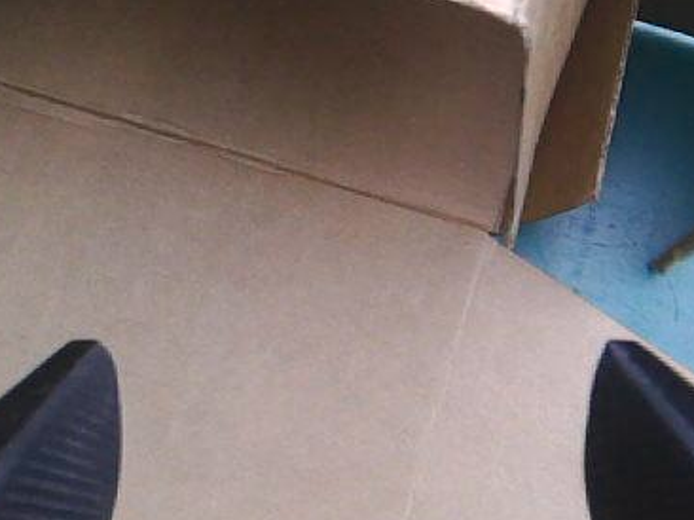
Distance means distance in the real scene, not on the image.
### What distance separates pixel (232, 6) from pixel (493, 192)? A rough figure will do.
Roughly 5 in in a straight line.

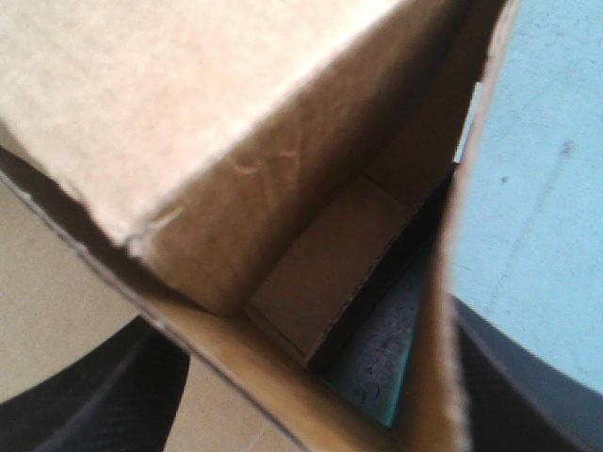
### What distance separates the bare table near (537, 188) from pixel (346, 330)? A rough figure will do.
Roughly 5 in in a straight line.

